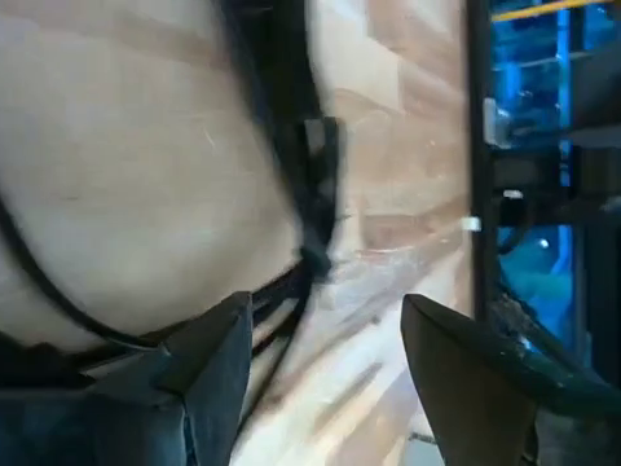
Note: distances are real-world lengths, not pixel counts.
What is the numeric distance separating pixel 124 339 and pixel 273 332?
7.1cm

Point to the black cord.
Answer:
(309, 249)

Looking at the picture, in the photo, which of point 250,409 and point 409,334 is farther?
point 250,409

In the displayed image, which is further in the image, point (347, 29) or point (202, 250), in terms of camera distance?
point (347, 29)

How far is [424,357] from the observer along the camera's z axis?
0.290 ft

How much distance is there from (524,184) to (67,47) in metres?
0.486

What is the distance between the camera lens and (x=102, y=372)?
0.105 metres

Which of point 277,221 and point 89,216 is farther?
point 277,221

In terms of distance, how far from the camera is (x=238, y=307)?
91 millimetres

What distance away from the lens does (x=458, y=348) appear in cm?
7.5

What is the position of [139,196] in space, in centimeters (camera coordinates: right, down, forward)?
(-4.9, -1.1, 11.7)

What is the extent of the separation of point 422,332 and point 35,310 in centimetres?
8.7

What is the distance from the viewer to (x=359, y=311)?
0.243 meters

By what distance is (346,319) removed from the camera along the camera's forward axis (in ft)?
0.753

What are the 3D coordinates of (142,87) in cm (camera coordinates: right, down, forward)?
(-4.9, -4.2, 11.8)

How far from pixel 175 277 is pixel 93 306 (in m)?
0.028

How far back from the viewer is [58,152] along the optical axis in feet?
0.318

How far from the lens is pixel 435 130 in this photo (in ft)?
1.265
